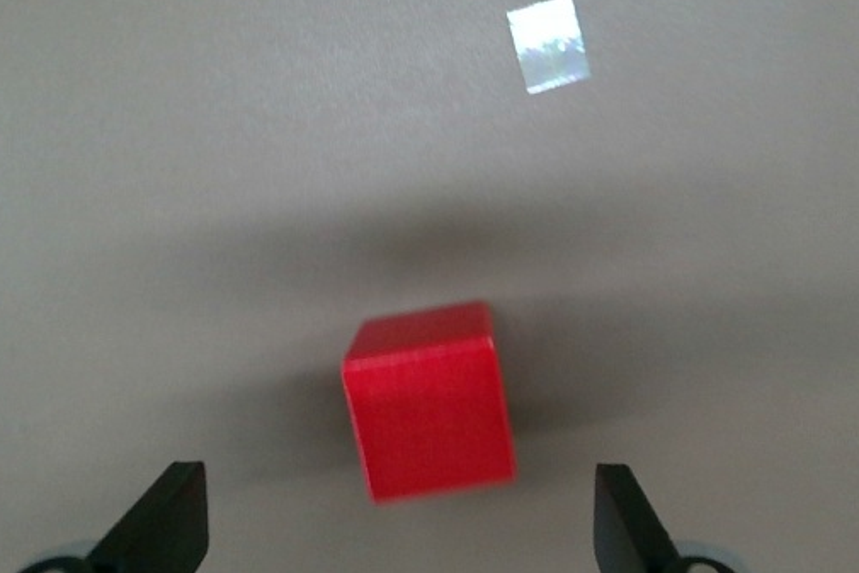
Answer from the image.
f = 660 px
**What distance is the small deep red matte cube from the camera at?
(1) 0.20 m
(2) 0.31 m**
(1) 0.20 m

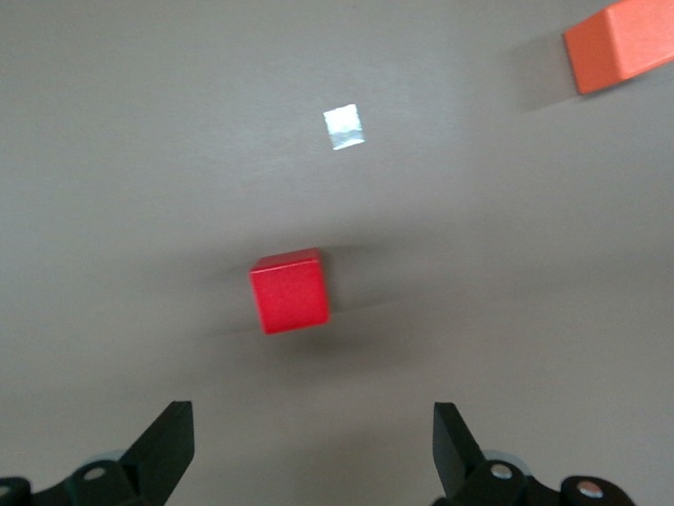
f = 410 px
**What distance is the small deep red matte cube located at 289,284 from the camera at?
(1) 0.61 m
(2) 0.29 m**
(2) 0.29 m

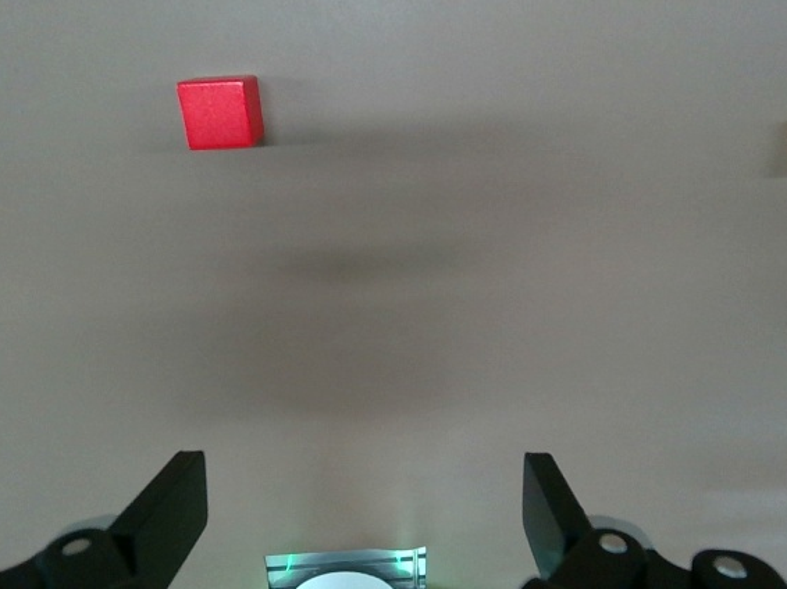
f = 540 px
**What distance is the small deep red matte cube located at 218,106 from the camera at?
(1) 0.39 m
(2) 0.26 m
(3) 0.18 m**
(1) 0.39 m

